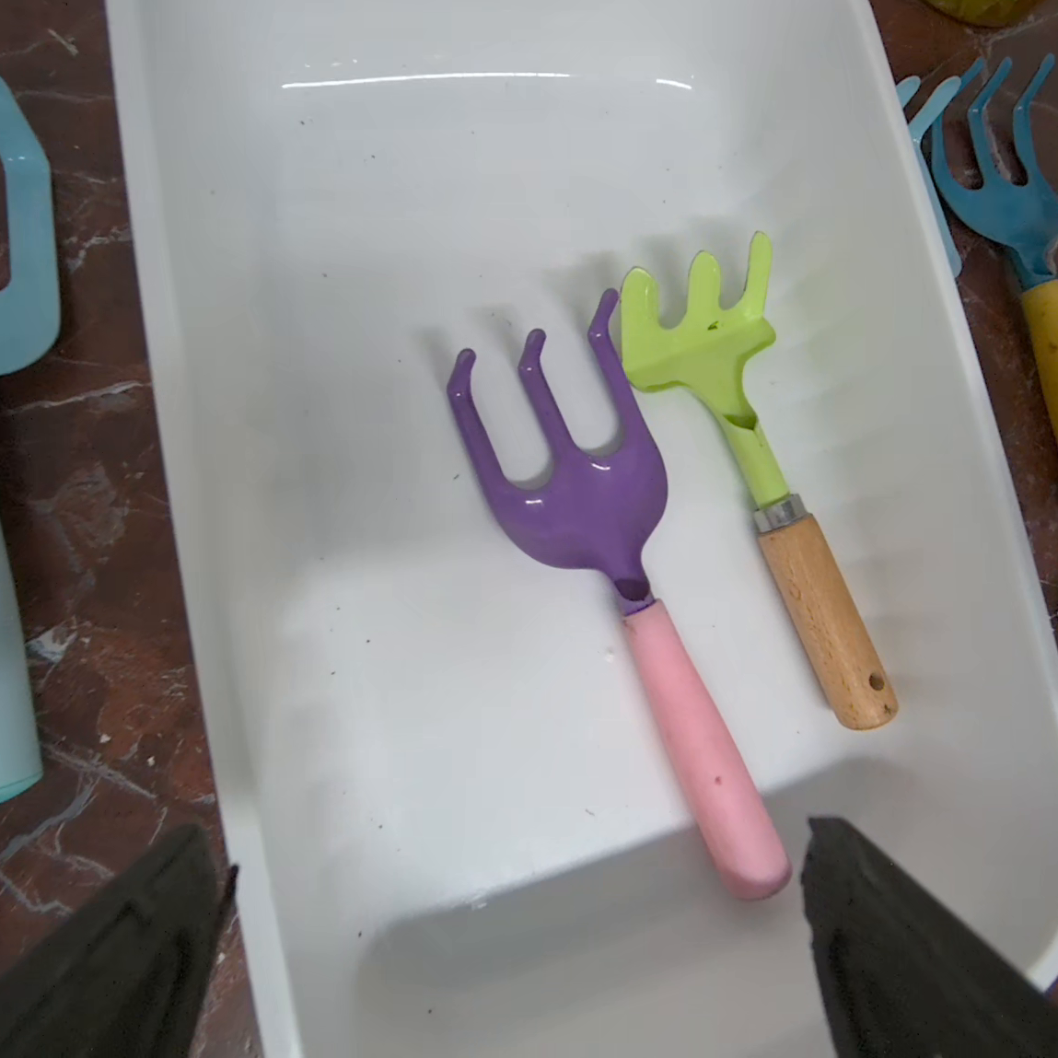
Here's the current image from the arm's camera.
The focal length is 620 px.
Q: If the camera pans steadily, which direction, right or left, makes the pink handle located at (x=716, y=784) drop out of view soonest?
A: Left
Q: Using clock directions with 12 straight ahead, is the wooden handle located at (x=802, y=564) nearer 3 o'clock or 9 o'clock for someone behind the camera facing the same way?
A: 3 o'clock
